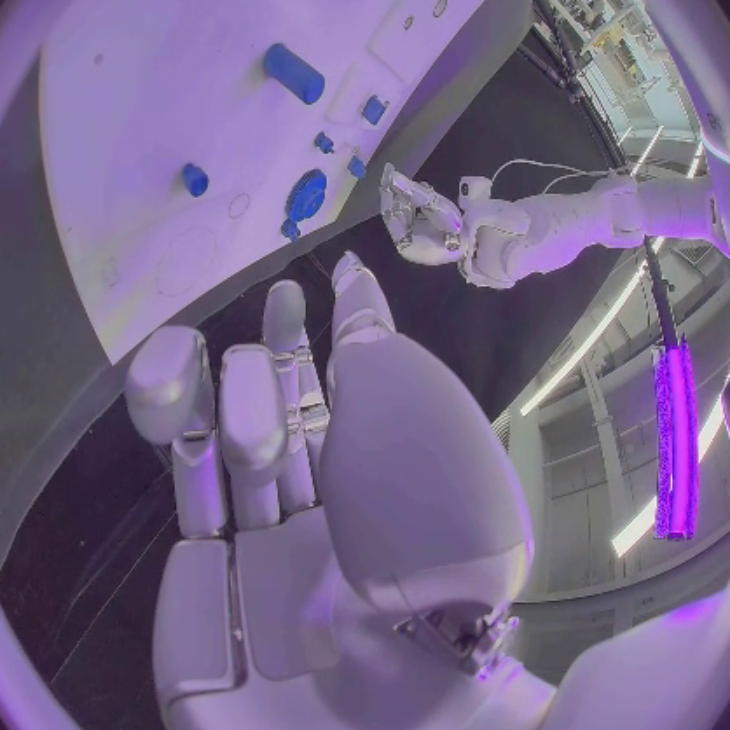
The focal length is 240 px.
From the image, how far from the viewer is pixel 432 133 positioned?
18.29 inches

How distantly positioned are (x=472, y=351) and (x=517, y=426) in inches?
51.01

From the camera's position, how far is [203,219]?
14.8cm

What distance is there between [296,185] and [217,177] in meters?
0.12

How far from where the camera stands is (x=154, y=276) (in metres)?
0.14

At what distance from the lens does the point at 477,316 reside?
1.09 meters

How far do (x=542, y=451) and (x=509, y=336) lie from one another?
1860mm

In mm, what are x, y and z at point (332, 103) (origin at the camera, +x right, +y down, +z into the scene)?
(-28, -196, 167)

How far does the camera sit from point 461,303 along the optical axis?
108.5 cm

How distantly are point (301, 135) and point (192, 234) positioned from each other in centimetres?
12.1

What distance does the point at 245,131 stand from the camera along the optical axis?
0.11 meters

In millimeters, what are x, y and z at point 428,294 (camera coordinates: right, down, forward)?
(309, -273, 1096)

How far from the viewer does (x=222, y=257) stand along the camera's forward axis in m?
0.21

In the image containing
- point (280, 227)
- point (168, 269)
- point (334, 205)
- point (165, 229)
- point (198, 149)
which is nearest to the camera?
point (198, 149)

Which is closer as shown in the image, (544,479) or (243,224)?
(243,224)

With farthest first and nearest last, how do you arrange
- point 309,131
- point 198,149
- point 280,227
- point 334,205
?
point 334,205
point 280,227
point 309,131
point 198,149

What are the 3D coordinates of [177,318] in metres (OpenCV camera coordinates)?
(-0.196, -0.039, 0.197)

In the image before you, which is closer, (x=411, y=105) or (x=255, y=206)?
(x=255, y=206)

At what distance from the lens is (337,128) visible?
20.7 cm

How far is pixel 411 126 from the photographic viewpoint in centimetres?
34.6

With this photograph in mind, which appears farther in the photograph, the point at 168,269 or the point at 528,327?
the point at 528,327

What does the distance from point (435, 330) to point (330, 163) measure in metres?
0.98

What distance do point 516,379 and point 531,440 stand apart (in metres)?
1.38
